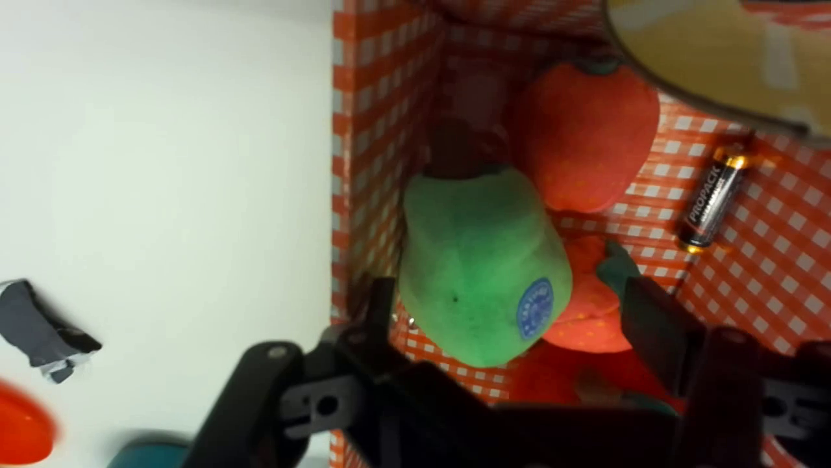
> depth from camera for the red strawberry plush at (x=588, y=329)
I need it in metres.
Around 0.191 metres.
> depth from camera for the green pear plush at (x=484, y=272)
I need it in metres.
Around 0.149 metres.
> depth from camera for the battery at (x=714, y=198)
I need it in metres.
Around 0.199 metres.
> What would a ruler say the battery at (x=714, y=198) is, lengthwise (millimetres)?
Around 48 millimetres.
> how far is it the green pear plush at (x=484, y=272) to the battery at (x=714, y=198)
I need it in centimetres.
Around 11.7 centimetres.
